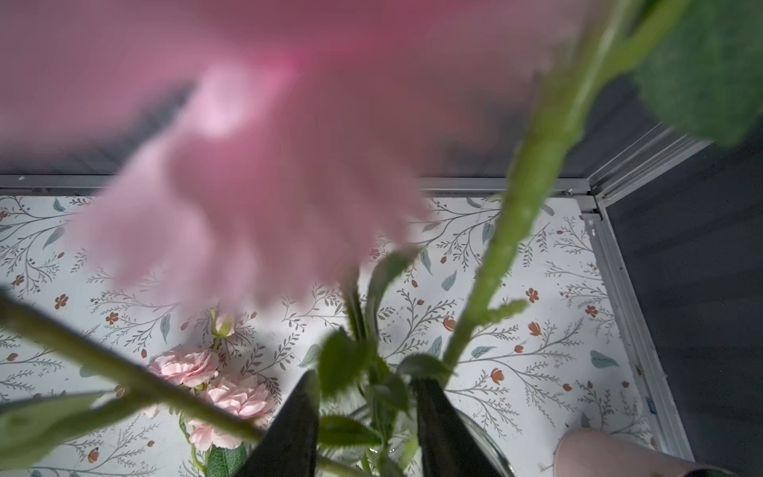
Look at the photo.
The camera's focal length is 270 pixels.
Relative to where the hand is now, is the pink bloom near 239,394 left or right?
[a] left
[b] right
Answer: [a]
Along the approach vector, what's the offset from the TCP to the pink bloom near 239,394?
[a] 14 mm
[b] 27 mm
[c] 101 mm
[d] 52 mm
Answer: [c]
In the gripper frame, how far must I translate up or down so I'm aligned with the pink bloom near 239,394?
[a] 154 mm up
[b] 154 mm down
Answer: [b]
